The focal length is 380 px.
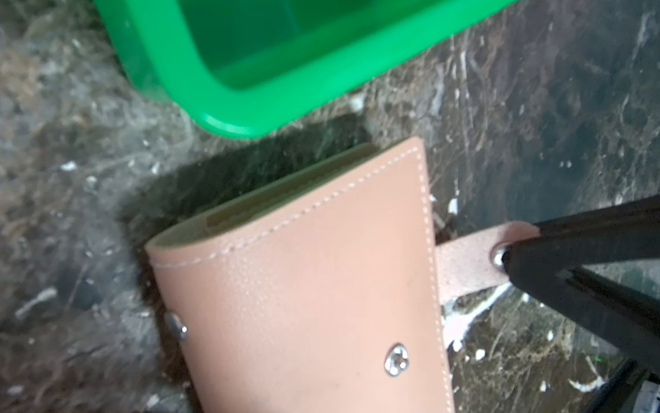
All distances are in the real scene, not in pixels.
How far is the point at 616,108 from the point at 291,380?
246 millimetres

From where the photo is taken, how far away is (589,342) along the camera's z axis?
0.843 ft

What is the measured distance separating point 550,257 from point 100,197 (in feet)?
0.454

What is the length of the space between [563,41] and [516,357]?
0.446ft

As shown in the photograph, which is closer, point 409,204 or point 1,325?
point 1,325

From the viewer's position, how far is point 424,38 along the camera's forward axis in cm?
7.1

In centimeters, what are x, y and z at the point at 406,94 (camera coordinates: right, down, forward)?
(2.2, -3.2, 13.3)

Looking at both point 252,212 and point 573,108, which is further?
point 573,108

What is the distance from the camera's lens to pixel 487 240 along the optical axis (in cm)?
14.8

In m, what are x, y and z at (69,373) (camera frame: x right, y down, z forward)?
(-0.053, 0.032, 0.067)

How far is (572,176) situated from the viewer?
220 millimetres

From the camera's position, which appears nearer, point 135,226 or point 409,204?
point 135,226

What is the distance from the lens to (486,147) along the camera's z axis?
0.166m

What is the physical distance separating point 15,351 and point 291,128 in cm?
7.8

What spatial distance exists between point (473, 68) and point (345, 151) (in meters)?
0.069

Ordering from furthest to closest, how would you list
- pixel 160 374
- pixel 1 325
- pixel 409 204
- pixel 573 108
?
pixel 573 108, pixel 409 204, pixel 160 374, pixel 1 325

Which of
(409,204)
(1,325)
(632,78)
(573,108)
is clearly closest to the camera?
(1,325)

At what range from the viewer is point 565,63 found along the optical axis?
204 millimetres

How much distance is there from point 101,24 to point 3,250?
0.146ft

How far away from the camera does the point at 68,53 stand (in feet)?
0.218

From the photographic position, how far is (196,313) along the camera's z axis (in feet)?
0.228

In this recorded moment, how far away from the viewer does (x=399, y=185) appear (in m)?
0.106

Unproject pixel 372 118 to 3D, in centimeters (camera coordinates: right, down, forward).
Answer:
(1.1, -2.4, 12.3)
